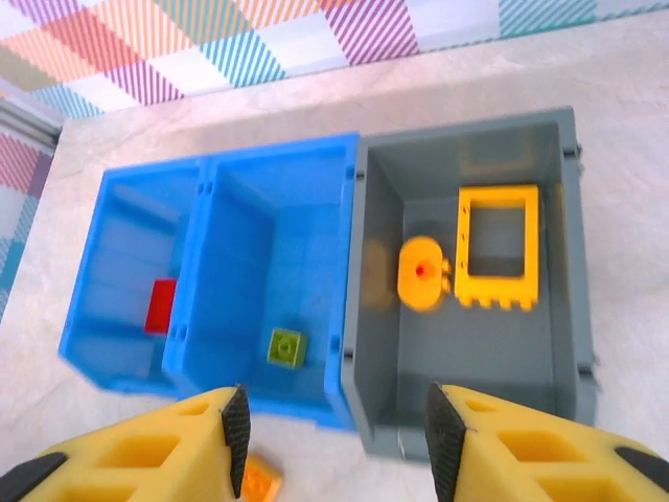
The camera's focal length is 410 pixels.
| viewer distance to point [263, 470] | 385 mm |
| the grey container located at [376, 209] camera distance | 338 mm |
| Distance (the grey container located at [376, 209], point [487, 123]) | 104 mm |
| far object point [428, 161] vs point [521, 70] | Point [521, 70] |
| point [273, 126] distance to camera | 527 mm |
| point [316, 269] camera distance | 441 mm |
